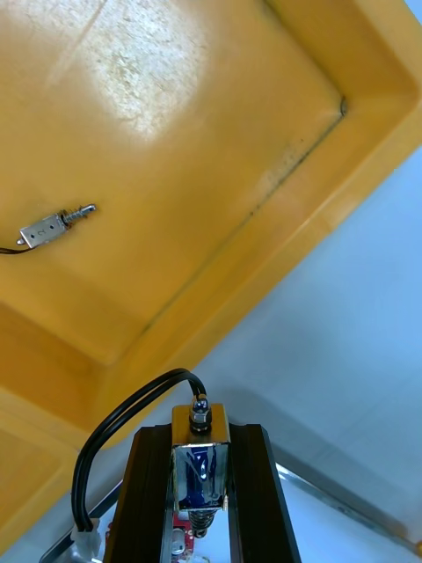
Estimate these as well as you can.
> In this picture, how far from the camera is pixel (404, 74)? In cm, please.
about 16.7 cm
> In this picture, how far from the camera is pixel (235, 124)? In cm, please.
about 22.8 cm
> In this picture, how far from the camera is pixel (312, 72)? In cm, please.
about 22.1 cm
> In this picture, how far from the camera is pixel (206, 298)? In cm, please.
about 22.6 cm
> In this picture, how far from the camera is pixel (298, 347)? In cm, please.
about 29.7 cm
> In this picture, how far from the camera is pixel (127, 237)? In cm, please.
about 25.0 cm
